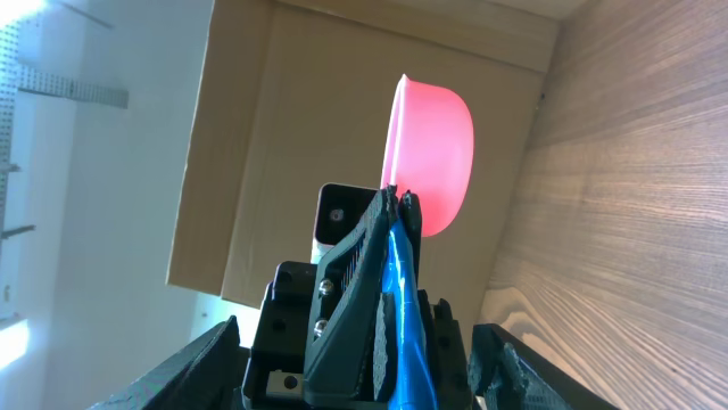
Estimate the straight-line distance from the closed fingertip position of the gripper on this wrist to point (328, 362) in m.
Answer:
0.05

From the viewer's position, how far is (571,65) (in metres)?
0.68

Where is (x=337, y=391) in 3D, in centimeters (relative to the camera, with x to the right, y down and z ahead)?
(-0.9, 7.4, 14.5)

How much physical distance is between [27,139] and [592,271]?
2.37 metres

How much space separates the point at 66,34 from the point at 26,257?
46.98 inches

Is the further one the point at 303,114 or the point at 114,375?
the point at 114,375

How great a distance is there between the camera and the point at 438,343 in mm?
182

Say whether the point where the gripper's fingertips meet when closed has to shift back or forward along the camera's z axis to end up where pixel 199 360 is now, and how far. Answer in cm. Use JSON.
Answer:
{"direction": "back", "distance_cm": 2.3}

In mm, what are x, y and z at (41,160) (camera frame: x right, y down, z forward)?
(-1649, -228, 1889)

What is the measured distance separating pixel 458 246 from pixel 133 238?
208.5cm

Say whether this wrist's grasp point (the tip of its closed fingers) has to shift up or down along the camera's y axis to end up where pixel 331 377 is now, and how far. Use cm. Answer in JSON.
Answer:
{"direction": "down", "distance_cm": 3.2}

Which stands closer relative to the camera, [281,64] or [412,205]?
[412,205]

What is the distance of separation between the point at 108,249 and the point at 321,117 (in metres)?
2.04

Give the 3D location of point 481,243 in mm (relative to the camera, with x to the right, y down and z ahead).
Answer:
(269, 86, 814)

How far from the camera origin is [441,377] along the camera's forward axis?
0.17m

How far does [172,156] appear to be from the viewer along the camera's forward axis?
214.4cm

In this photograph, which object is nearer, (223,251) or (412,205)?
(412,205)

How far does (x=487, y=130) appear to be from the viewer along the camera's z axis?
0.79 m

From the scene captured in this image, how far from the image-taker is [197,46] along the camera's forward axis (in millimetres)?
2087

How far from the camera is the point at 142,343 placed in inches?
88.46

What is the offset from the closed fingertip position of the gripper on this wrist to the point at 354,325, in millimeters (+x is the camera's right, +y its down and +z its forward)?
(-2, 9, 40)

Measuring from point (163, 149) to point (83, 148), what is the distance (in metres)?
0.47

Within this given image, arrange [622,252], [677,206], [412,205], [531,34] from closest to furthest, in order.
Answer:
[412,205]
[677,206]
[622,252]
[531,34]

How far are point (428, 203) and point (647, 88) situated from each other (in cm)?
47.9

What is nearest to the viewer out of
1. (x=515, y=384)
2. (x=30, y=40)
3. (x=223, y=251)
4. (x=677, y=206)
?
(x=515, y=384)

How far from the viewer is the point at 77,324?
2.23 metres

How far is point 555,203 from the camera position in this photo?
61.8 centimetres
